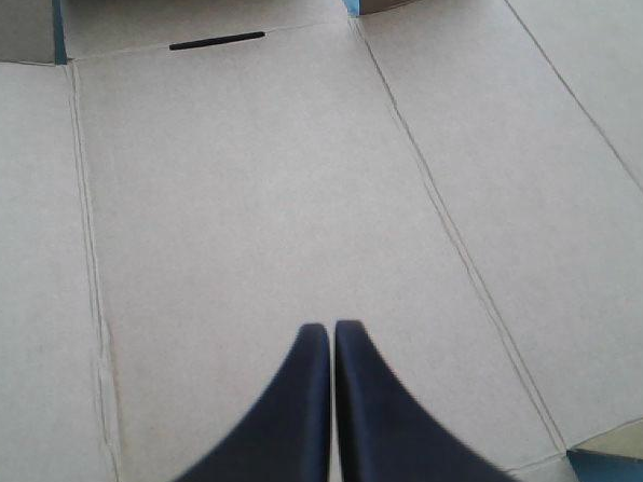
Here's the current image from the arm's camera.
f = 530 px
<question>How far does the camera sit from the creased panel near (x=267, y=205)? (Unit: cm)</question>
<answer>32.9 cm</answer>
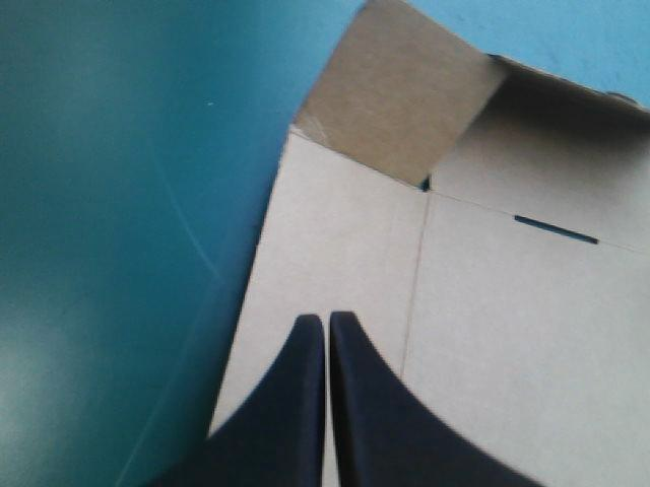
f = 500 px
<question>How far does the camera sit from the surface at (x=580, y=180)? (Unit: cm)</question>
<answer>35.3 cm</answer>
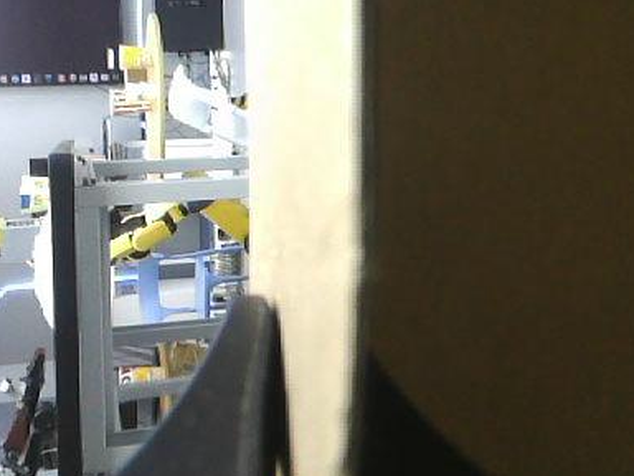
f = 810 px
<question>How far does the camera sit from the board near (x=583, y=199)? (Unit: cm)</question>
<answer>8.2 cm</answer>
